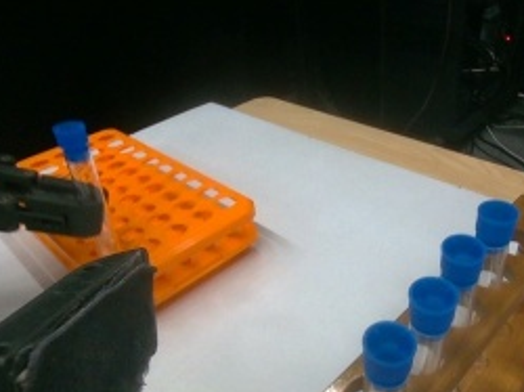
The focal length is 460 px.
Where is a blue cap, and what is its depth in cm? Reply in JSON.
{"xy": [388, 340], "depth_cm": 14.1}
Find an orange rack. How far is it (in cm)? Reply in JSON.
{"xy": [183, 216], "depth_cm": 34.1}
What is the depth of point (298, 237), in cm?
38.9
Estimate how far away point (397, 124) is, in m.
1.65
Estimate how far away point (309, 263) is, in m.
0.36
